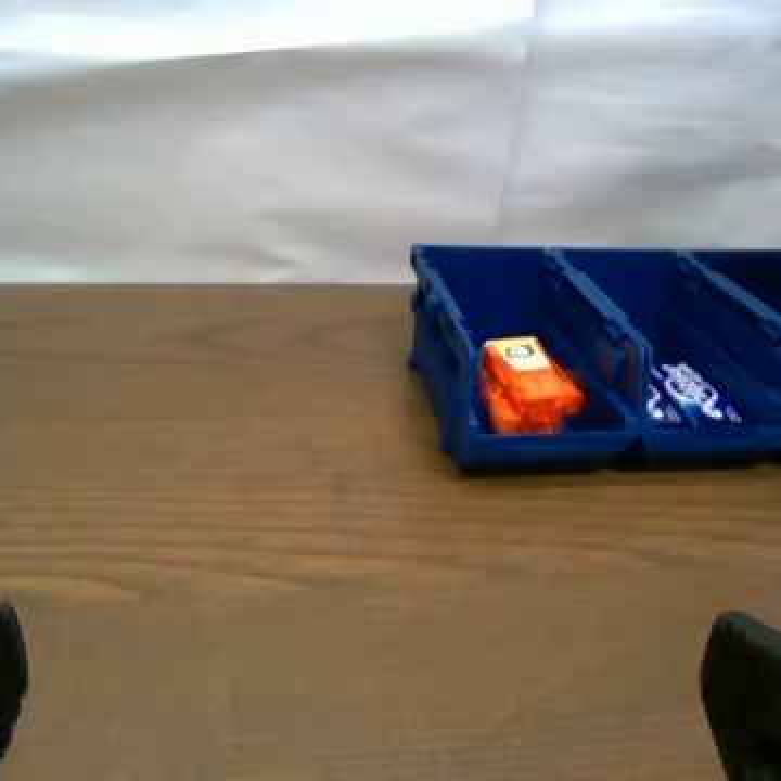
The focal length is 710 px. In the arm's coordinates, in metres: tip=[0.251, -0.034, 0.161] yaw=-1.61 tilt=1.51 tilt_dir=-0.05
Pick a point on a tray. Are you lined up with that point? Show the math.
Tray: pixel (539, 452)
Going straight down, the gripper lands: below the picture
Offset right in the picture: about 0.097 m
Offset up in the picture: about 0.252 m
Picture right, in the arm's axes = (cos(yaw), sin(yaw)) = (cos(-1.61), sin(-1.61)) = (-0.039, -0.999)
Picture up, in the arm's axes = (-sin(yaw), cos(yaw)) = (0.999, -0.039)
Move = offset right * picture right + offset up * picture up = 0.097 * (-0.039, -0.999) + 0.252 * (0.999, -0.039) = (0.248, -0.107) m
Target = tip + move = (0.251, -0.034) + (0.248, -0.107) = (0.499, -0.141) m
Length of the move = sqrt(0.248^2 + (-0.107)^2) = 0.270 m
Lined up (within 0.02 m)? 0.270 >= 0.02, so no
